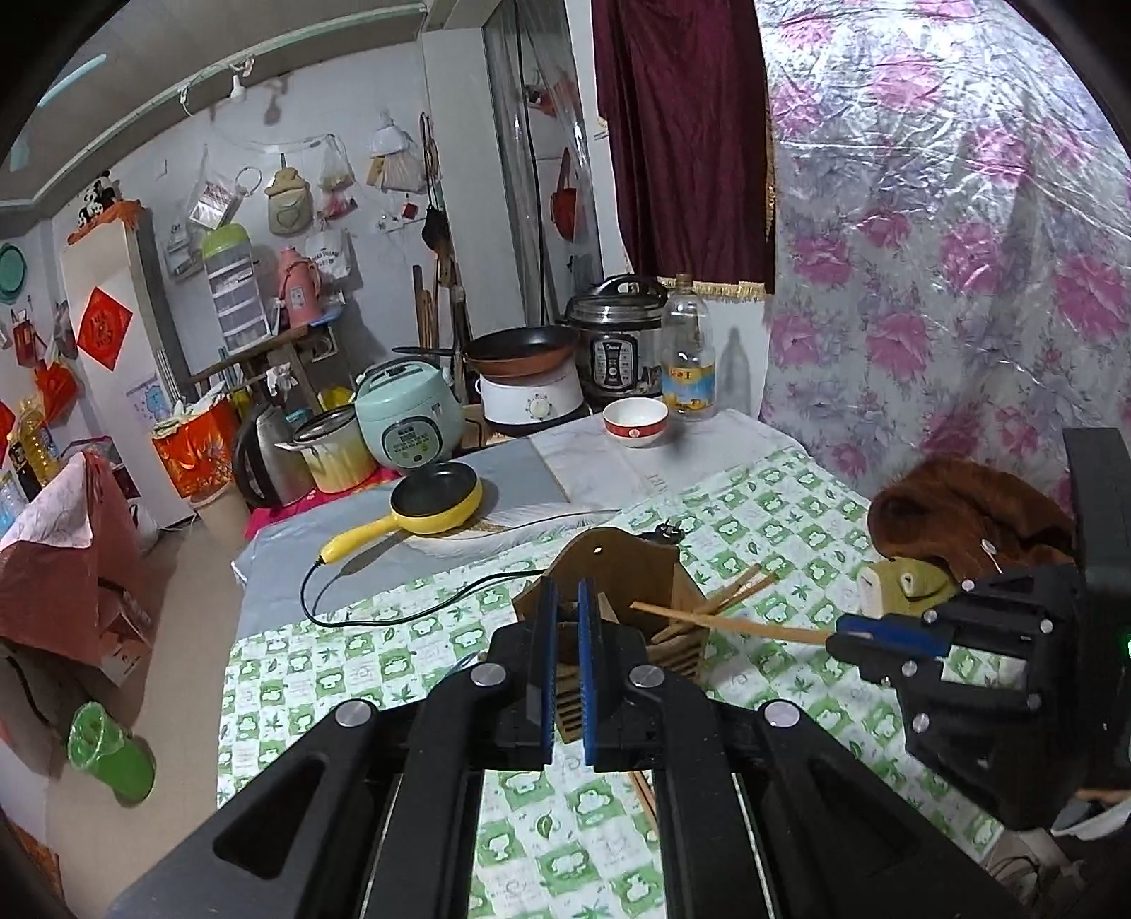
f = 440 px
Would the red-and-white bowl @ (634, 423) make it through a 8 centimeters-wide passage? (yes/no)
No.

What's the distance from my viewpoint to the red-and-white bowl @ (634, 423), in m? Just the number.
0.773

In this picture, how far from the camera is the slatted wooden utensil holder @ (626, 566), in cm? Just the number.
33.9

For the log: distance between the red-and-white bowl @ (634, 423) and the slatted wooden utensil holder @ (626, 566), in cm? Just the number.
47.2

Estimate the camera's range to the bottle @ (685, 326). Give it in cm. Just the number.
76.1

